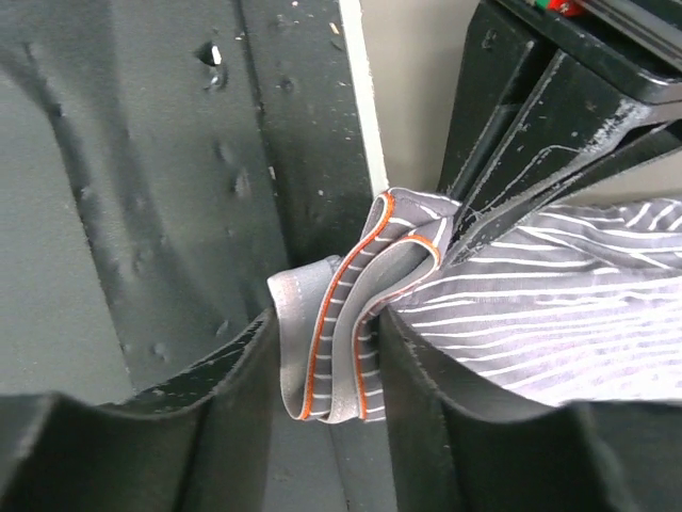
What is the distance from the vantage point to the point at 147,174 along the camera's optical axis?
130 millimetres

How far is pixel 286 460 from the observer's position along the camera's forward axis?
0.159 metres

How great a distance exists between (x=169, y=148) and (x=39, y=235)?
45 millimetres

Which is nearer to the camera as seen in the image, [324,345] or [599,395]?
[324,345]

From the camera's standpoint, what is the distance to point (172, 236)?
135mm

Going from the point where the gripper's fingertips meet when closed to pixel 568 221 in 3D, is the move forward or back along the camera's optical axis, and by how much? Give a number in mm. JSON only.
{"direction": "forward", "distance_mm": 28}

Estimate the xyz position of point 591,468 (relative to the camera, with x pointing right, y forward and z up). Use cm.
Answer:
(1.9, 3.2, -1.6)

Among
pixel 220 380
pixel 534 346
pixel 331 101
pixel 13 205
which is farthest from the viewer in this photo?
pixel 534 346

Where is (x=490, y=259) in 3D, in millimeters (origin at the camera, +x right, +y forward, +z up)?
(60, 168, 0)

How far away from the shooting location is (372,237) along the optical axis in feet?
0.411

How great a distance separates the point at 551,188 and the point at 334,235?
75 mm

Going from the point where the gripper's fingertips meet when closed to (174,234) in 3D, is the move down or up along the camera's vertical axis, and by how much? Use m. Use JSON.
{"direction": "up", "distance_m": 0.028}

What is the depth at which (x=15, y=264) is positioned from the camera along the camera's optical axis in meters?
0.121

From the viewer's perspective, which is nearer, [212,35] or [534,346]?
[212,35]

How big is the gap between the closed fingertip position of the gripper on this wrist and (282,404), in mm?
38

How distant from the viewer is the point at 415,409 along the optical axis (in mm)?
79

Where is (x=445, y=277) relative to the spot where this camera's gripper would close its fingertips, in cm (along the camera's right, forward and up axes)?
(4.4, 1.3, 1.3)

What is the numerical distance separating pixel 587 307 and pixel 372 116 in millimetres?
120

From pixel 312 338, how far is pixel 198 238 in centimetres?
5.0

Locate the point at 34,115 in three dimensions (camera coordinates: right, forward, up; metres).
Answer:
(-0.087, 0.117, 0.041)

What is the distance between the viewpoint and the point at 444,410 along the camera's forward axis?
6.5 cm

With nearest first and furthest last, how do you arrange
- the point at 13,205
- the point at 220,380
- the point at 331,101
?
the point at 220,380
the point at 13,205
the point at 331,101

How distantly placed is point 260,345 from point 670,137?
0.139 m

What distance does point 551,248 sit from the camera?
0.176 m

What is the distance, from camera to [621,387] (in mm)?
179

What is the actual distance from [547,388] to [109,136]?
185 millimetres
